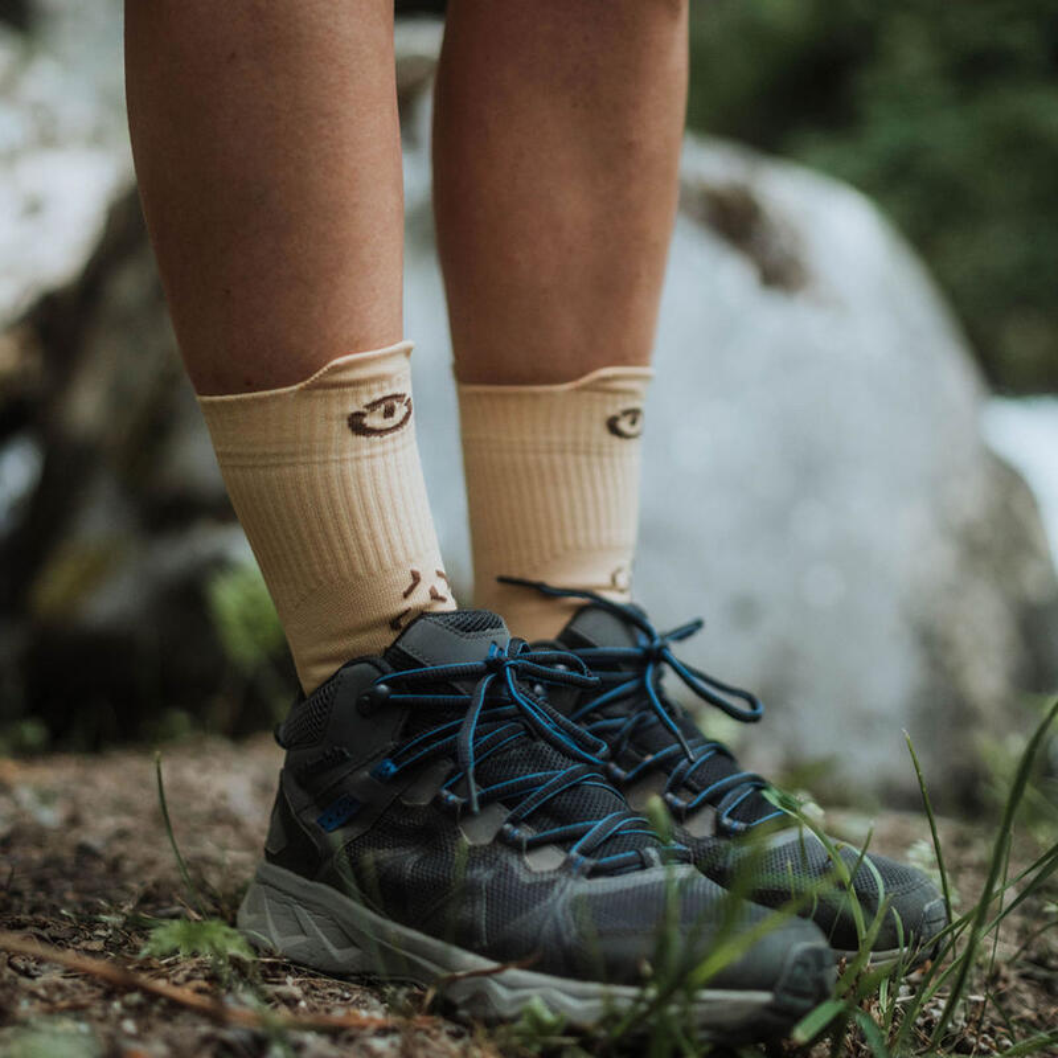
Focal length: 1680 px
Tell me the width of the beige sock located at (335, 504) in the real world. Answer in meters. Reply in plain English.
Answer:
It measures about 0.087 m.
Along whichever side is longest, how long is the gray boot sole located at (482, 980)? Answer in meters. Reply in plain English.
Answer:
Best guess, 0.248 m.
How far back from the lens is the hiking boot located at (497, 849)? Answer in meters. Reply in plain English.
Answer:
About 0.749 m.
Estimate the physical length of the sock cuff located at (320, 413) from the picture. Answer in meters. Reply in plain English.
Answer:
0.093 m or so.
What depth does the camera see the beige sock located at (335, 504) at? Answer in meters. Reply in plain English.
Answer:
0.768 m.
